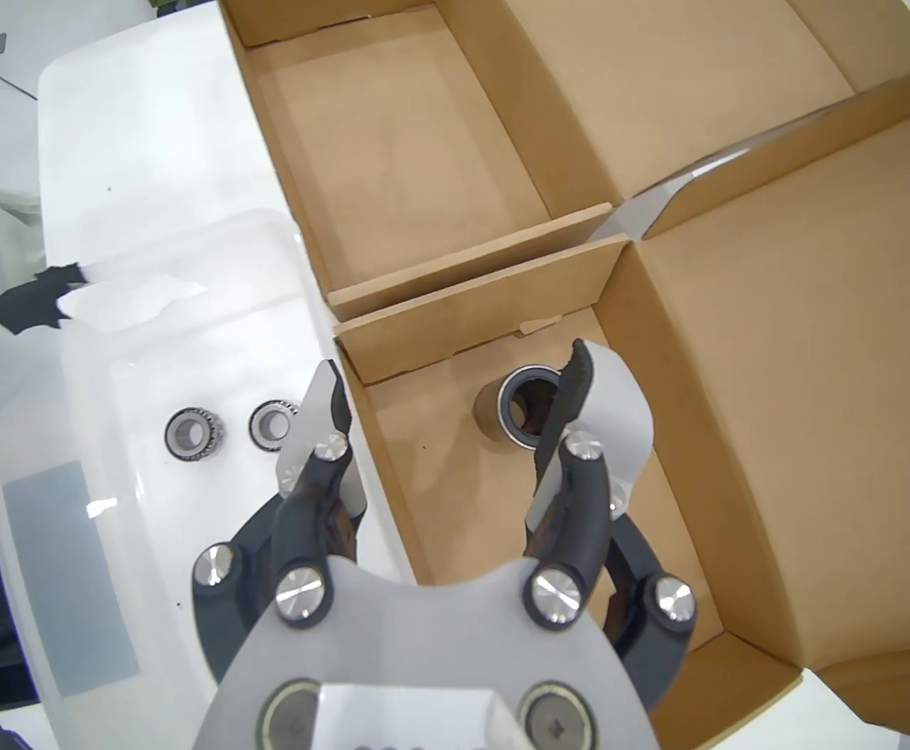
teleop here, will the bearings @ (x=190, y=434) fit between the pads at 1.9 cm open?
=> No.
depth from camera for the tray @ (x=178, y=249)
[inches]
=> 7.2 in.
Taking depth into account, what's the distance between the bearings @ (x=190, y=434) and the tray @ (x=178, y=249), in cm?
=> 13.7 cm.
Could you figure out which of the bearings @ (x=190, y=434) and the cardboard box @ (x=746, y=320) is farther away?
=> The bearings.
